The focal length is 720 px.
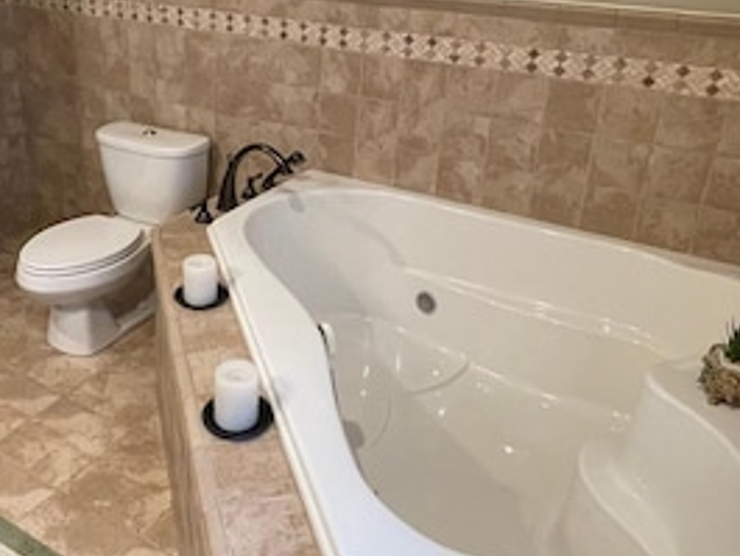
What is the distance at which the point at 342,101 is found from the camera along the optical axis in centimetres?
227

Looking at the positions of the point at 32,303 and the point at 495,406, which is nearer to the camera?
the point at 495,406

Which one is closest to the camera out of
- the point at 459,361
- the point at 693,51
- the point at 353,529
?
the point at 353,529

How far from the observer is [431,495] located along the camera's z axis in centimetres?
183

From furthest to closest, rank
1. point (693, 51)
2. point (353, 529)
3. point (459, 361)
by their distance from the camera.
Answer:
point (459, 361) > point (693, 51) > point (353, 529)

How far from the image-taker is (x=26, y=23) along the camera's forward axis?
8.87ft

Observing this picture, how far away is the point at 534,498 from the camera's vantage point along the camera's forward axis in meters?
1.87

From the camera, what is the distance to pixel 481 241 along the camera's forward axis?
220cm

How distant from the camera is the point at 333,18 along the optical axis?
2158 mm

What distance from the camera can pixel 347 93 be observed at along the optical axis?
225cm

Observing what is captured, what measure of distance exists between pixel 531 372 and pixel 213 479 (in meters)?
1.15

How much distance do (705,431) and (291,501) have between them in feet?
2.59

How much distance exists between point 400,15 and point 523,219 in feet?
2.29

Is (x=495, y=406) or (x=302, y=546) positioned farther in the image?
(x=495, y=406)

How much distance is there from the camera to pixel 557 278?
2138mm

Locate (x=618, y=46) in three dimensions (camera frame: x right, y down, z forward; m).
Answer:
(0.62, -0.61, 1.90)

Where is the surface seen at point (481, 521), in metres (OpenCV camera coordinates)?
(0.23, 0.54, 1.79)

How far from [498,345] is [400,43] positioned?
0.93 m

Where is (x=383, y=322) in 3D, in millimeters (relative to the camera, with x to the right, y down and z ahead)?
(22, 123, 2289)

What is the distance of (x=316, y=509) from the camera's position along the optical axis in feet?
3.86

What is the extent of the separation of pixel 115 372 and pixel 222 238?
665mm

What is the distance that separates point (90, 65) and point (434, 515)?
6.68ft

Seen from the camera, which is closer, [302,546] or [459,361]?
[302,546]
